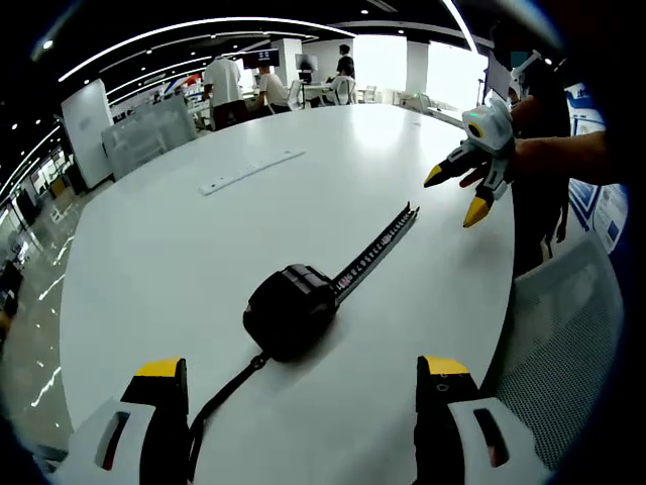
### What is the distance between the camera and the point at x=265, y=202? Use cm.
37.2 cm

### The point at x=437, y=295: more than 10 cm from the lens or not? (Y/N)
Y

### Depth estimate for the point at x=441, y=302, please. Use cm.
22.9 cm

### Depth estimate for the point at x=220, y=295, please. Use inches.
9.6 in

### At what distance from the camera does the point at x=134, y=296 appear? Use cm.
23.7 cm

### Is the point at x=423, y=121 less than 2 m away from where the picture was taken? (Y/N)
Y

